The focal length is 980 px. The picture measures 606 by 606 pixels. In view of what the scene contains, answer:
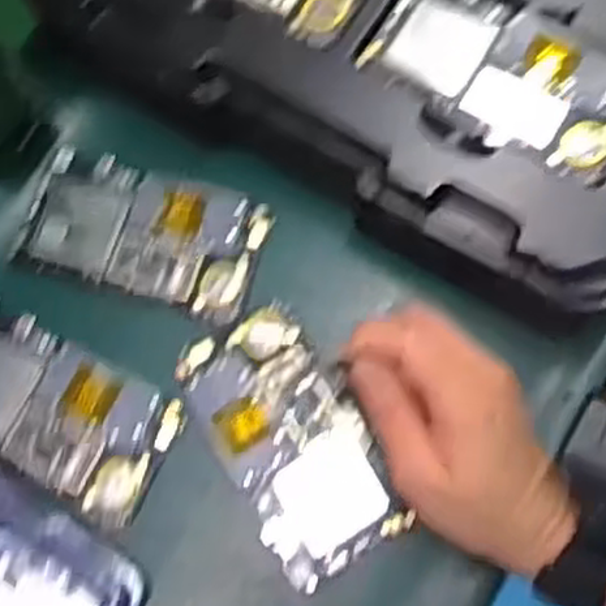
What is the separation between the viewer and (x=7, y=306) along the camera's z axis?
0.51 m

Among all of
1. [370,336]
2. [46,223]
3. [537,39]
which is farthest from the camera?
[46,223]

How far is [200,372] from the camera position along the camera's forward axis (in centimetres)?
49.7

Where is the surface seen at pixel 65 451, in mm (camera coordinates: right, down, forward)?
(-115, 70, 483)

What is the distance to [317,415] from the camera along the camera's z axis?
49.0 cm

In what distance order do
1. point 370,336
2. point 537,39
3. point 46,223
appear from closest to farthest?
point 370,336 < point 537,39 < point 46,223

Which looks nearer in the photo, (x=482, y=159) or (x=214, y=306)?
(x=482, y=159)

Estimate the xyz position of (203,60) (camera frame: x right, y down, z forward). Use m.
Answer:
(-0.048, -0.117, 0.459)

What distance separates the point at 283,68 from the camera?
461mm

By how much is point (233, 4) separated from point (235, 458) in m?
0.22

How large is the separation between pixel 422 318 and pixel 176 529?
161 millimetres

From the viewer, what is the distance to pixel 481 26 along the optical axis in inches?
18.31

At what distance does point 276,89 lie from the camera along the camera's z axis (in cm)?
45.9

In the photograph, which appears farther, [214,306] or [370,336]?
[214,306]

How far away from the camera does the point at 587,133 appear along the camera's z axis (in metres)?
0.45

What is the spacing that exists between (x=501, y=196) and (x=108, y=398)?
8.45 inches

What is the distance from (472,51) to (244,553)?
0.26m

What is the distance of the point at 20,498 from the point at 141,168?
17.5cm

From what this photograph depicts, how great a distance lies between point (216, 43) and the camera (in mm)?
464

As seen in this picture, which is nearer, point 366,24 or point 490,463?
point 490,463

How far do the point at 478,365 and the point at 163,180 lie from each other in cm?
19.9

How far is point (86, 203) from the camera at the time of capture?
51.6 cm

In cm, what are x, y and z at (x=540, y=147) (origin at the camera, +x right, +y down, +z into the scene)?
(11.0, -7.3, 45.1)
